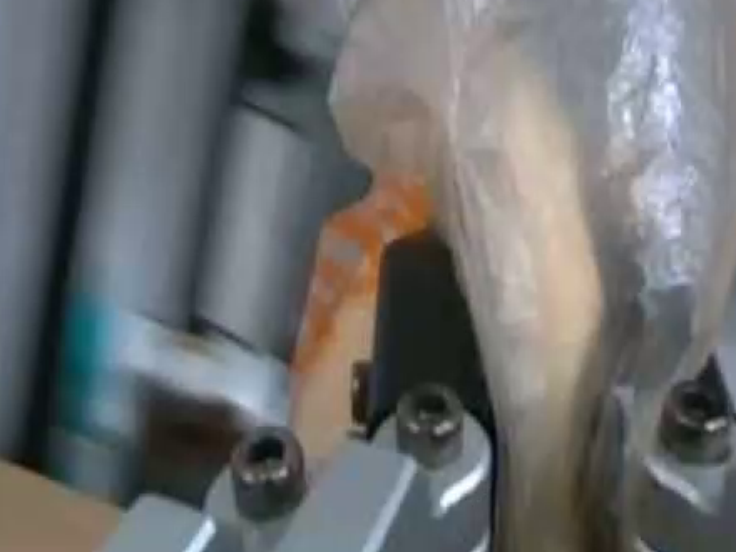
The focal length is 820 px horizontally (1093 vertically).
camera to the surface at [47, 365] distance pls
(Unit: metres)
~0.804 metres
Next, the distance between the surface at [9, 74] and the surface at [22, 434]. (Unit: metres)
~0.252 metres
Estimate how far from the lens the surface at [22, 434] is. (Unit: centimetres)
~80.8 centimetres
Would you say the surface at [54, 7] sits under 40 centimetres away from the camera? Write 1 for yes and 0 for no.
0
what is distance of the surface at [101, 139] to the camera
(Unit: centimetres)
~75.5 centimetres
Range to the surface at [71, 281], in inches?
~31.2 inches
